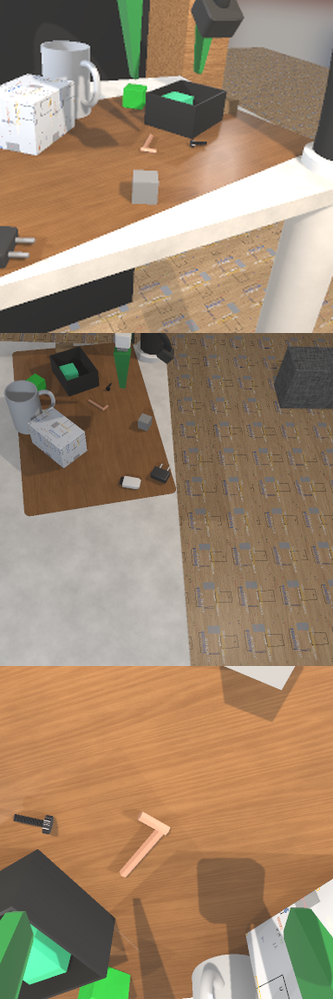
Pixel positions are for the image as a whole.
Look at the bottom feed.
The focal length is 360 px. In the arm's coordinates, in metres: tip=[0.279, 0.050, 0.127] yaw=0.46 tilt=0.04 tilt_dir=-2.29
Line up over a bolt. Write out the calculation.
Bolt: pixel (36, 821)
Where the gripper would land: (164, 746)
Error right in the picture ≈ -0.079 m
Error up in the picture ≈ -0.048 m
Picture right, in the arm's axes = (cos(yaw), sin(yaw)) = (cos(0.46), sin(0.46)) = (0.896, 0.444)
Picture up, in the arm's axes = (-sin(yaw), cos(yaw)) = (-0.444, 0.896)
Move = error right × picture right + error up × picture up = -0.079 × (0.896, 0.444) + (-0.048) × (-0.444, 0.896) = (-0.049, -0.078) m
New position = tip + move = (0.279, 0.050) + (-0.049, -0.078) = (0.230, -0.028) m
Distance to move = √((-0.049)² + (-0.078)²) = 0.092 m
Lined up already (within 0.02 m)? 0.092 ≥ 0.02, so no
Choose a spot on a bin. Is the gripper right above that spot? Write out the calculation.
Bin: pixel (44, 910)
Where the gripper would land: (164, 746)
Error right in the picture ≈ -0.074 m
Error up in the picture ≈ -0.094 m
Picture right, in the arm's axes = (cos(yaw), sin(yaw)) = (cos(0.46), sin(0.46)) = (0.896, 0.444)
Picture up, in the arm's axes = (-sin(yaw), cos(yaw)) = (-0.444, 0.896)
Move = error right × picture right + error up × picture up = -0.074 × (0.896, 0.444) + (-0.094) × (-0.444, 0.896) = (-0.025, -0.117) m
New position = tip + move = (0.279, 0.050) + (-0.025, -0.117) = (0.254, -0.067) m
Distance to move = √((-0.025)² + (-0.117)²) = 0.120 m
Lined up (within 0.02 m)? 0.120 ≥ 0.02, so no
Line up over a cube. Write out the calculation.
Cube: pixel (107, 986)
Where the gripper would land: (164, 746)
Error right in the picture ≈ -0.049 m
Error up in the picture ≈ -0.218 m
Picture right, in the arm's axes = (cos(yaw), sin(yaw)) = (cos(0.46), sin(0.46)) = (0.896, 0.444)
Picture up, in the arm's axes = (-sin(yaw), cos(yaw)) = (-0.444, 0.896)
Move = error right × picture right + error up × picture up = -0.049 × (0.896, 0.444) + (-0.218) × (-0.444, 0.896) = (0.053, -0.217) m
New position = tip + move = (0.279, 0.050) + (0.053, -0.217) = (0.332, -0.167) m
Distance to move = √(0.053² + (-0.217)²) = 0.223 m
Lined up already (within 0.02 m)? 0.223 ≥ 0.02, so no
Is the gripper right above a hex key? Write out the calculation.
Hex key: pixel (148, 843)
Where the gripper would land: (164, 746)
Error right in the picture ≈ -0.010 m
Error up in the picture ≈ -0.065 m
Picture right, in the arm's axes = (cos(yaw), sin(yaw)) = (cos(0.46), sin(0.46)) = (0.896, 0.444)
Picture up, in the arm's axes = (-sin(yaw), cos(yaw)) = (-0.444, 0.896)
Move = error right × picture right + error up × picture up = -0.010 × (0.896, 0.444) + (-0.065) × (-0.444, 0.896) = (0.020, -0.063) m
New position = tip + move = (0.279, 0.050) + (0.020, -0.063) = (0.299, -0.013) m
Distance to move = √(0.020² + (-0.063)²) = 0.066 m
Lined up (within 0.02 m)? 0.066 ≥ 0.02, so no
